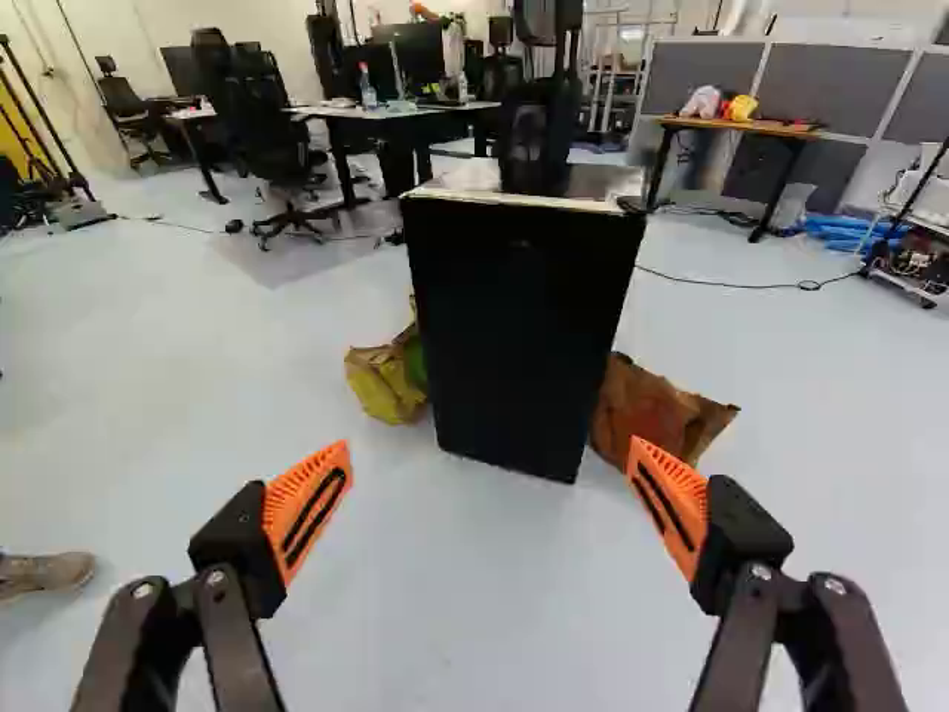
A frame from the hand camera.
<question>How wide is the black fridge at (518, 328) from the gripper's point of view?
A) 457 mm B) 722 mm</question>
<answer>A</answer>
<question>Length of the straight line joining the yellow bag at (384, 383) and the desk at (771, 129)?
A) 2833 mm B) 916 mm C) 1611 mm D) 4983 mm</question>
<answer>A</answer>
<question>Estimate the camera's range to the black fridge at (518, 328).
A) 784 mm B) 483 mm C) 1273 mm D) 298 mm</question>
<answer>A</answer>
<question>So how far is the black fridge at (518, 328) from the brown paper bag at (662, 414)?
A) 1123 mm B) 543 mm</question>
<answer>B</answer>
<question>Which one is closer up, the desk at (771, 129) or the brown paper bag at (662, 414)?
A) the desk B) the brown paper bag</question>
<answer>B</answer>
